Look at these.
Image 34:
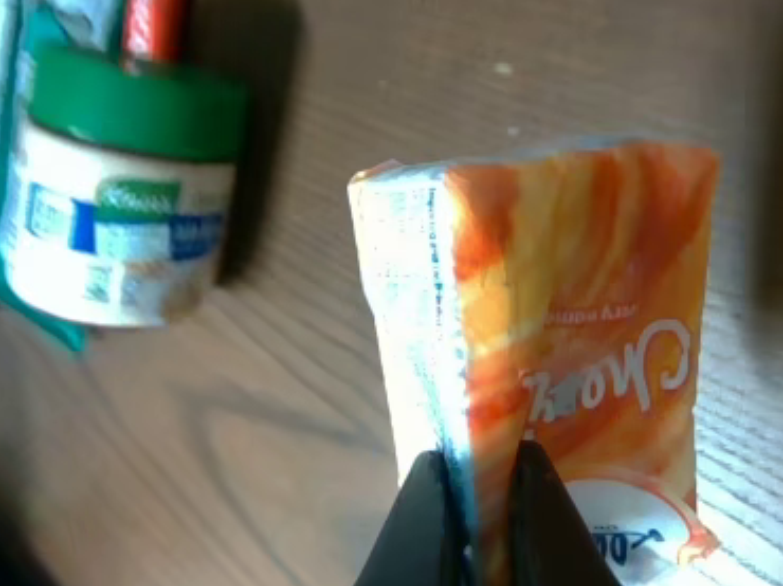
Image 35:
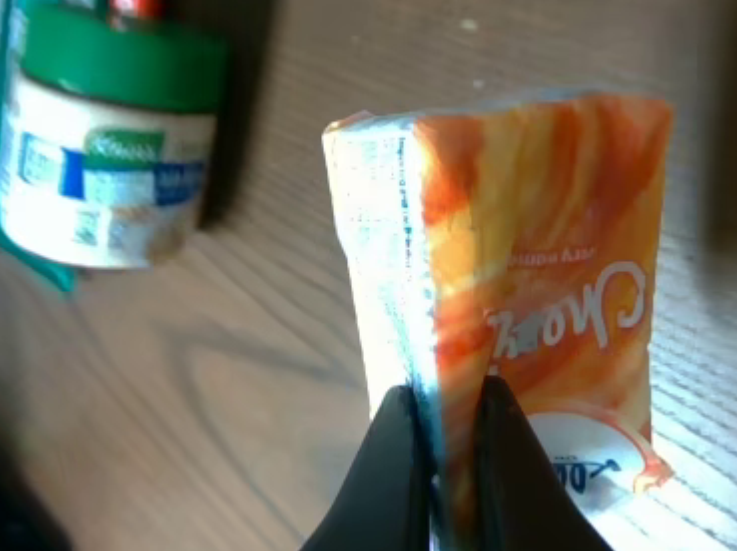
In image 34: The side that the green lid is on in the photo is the left.
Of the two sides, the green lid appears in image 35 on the left.
